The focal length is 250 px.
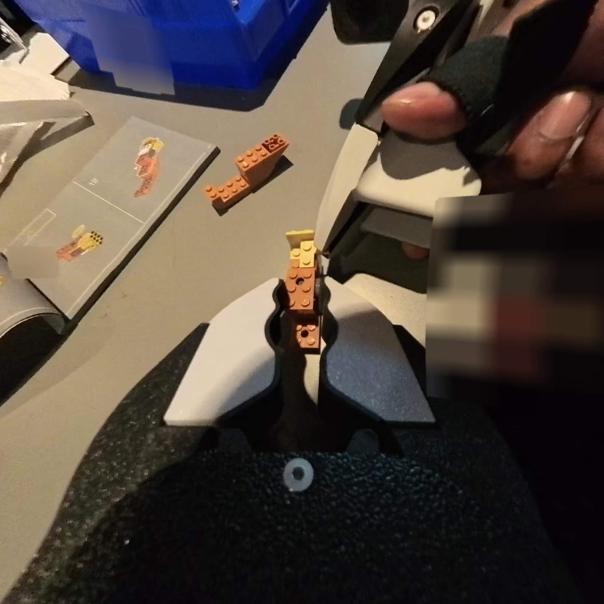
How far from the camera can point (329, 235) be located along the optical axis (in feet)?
0.416

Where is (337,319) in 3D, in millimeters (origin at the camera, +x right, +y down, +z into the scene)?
(13, 7, 96)

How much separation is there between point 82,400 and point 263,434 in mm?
131

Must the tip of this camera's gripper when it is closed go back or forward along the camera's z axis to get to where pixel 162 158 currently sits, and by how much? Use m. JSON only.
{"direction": "forward", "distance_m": 0.092}

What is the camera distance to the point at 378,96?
103 millimetres

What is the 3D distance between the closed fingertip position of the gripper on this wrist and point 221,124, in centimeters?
20.1

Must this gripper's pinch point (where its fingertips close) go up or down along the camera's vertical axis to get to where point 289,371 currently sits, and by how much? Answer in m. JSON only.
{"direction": "down", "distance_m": 0.053}

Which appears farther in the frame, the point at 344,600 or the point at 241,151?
the point at 241,151

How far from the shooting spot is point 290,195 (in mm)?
197

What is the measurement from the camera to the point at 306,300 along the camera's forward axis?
0.129m

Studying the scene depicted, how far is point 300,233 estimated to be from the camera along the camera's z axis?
135 millimetres

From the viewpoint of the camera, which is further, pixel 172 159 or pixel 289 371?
pixel 172 159

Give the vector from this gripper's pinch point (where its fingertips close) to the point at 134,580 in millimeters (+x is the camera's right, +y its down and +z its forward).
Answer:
(-24, 52, -106)

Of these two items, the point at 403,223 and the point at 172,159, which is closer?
the point at 403,223

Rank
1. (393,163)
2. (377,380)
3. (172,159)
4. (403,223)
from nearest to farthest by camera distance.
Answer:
(377,380), (393,163), (403,223), (172,159)

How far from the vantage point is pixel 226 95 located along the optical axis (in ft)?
0.836

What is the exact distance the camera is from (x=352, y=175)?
11.3cm

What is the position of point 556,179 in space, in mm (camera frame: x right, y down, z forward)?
(111, -53, 110)

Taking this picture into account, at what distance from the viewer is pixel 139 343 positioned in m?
0.178

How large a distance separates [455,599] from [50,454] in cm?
23.1

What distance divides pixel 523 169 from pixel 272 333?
0.128 meters

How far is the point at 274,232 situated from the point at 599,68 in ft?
0.533

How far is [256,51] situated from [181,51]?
8.3cm

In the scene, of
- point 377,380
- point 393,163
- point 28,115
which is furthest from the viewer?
point 28,115

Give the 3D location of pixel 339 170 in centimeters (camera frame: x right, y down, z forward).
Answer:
(1.7, -6.0, 11.6)

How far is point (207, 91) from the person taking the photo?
0.264 meters

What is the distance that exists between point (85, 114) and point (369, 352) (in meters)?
0.411
